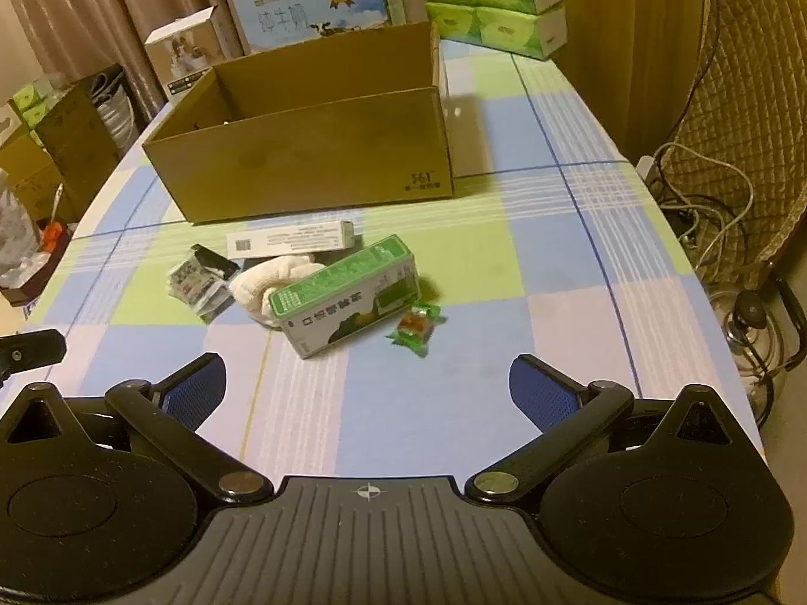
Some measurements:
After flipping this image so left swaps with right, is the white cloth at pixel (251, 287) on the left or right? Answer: Right
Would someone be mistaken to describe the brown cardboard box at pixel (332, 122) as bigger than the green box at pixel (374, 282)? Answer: No
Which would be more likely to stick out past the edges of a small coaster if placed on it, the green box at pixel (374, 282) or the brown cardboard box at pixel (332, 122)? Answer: The brown cardboard box
